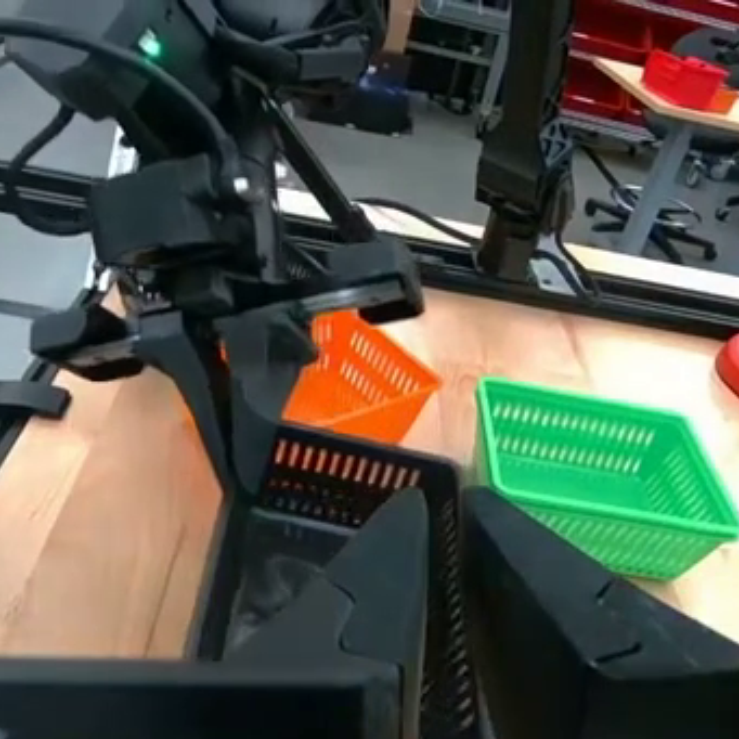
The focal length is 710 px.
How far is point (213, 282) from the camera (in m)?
0.29
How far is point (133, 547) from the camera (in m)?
0.38
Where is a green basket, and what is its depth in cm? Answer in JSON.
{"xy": [597, 462], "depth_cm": 49.3}
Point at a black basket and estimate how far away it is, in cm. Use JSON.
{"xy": [336, 475], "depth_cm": 38.3}
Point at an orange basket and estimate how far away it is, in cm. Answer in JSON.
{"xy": [365, 382], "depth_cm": 51.5}
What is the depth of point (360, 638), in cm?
6.2
